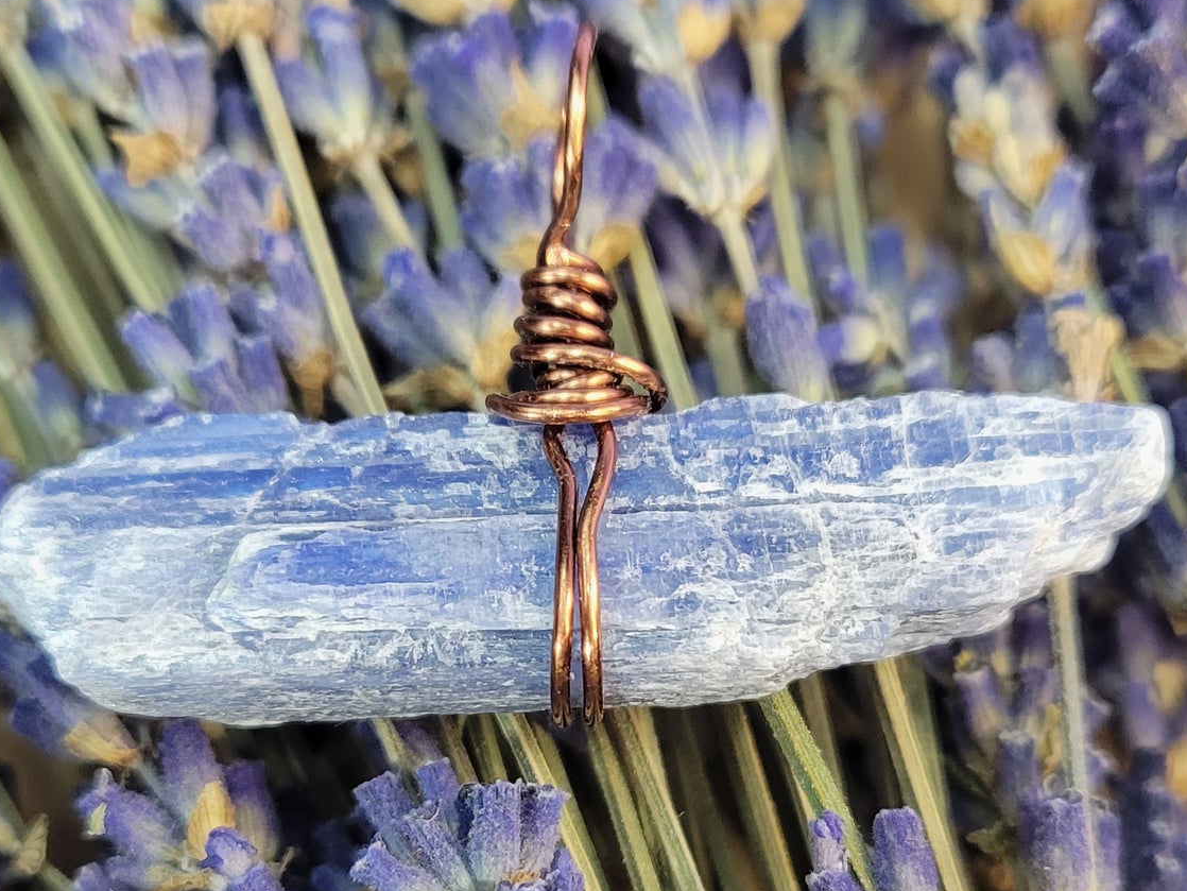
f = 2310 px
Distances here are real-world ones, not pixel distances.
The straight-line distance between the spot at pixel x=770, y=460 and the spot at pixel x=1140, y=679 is 1 inch.
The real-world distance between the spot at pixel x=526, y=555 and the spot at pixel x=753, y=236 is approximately 1 inch.
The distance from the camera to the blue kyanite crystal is 4 inches.
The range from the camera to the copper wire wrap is 4 inches.
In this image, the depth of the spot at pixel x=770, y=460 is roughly 4 inches.
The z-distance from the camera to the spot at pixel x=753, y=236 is 4 inches.
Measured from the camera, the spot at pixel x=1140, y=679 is 4 inches away.
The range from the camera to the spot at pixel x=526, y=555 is 4 inches.
